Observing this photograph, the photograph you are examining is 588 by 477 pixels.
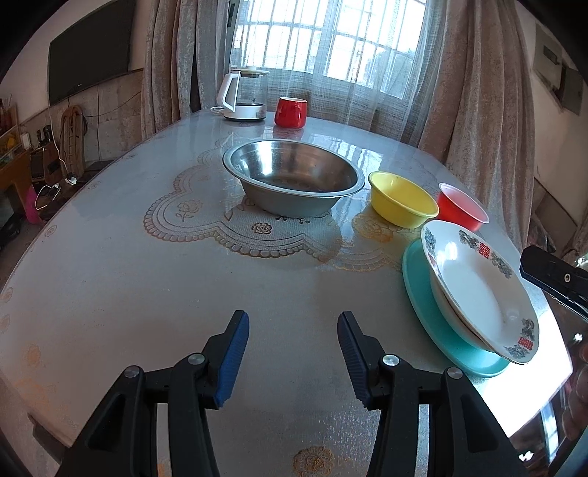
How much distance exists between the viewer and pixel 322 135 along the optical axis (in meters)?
0.573

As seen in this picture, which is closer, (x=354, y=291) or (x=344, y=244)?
(x=354, y=291)

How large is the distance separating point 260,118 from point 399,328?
0.653 meters

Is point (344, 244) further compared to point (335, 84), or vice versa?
point (335, 84)

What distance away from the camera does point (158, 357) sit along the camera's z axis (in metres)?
0.128

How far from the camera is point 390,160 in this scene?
52.5 cm

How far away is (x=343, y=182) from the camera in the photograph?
0.931ft

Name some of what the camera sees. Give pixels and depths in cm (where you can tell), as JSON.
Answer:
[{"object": "yellow bowl", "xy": [402, 200]}, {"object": "red mug", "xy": [290, 112], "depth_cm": 52.5}, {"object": "glass kettle", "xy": [244, 94]}, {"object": "white flowered plate", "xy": [474, 290], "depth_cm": 20.7}, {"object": "table", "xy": [129, 286], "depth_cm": 16.1}, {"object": "teal plate", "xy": [423, 294], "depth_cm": 19.2}]

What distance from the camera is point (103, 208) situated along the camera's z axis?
0.226m

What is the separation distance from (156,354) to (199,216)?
0.527ft

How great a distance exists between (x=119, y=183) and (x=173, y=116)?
3.088 feet

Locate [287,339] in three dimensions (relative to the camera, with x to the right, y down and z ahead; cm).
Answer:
(-0.3, 6.1, 15.9)

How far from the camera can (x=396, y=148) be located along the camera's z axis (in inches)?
26.04

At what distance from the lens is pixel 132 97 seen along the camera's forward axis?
32.82 inches

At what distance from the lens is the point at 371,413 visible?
4.85 inches

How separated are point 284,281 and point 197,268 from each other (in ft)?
0.259

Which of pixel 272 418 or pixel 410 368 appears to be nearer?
pixel 410 368

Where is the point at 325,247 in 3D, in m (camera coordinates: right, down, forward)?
(0.034, -0.009, 0.235)
